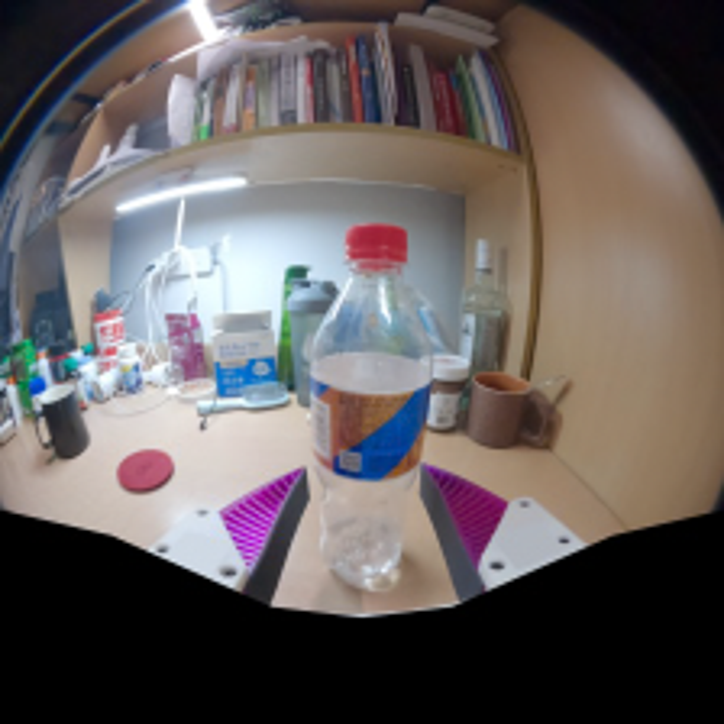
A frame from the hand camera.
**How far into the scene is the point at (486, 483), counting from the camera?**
30.6 cm

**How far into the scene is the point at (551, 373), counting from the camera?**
38.5 cm

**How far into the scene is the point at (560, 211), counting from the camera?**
31.2 cm

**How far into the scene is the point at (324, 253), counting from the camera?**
71.7 cm

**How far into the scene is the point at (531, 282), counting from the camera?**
40.1 cm

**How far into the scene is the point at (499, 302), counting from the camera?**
46.2 cm

